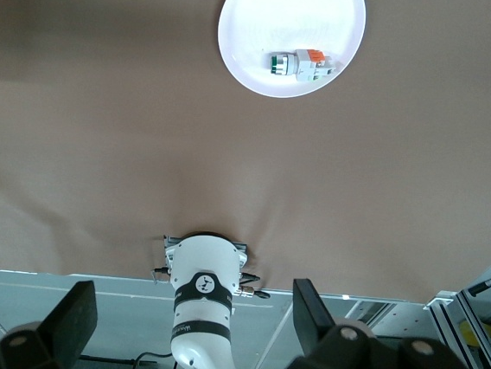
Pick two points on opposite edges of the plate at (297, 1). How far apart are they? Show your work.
Physical size ≈ 18.5 cm
Opposite edges: (219, 25), (364, 25)
Apparent size = 364 - 219 = 145 px
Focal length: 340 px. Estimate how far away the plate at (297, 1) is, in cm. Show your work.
Distance from the camera = focal length × physical size / apparent size = 340 × 18.5 / 145 = 43.4 cm
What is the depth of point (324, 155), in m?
0.581
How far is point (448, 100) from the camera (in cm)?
50.0
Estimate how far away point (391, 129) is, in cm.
53.8
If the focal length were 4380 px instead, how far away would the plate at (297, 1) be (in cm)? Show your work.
Distance from the camera = focal length × physical size / apparent size = 4380 × 18.5 / 145 = 558.8 cm
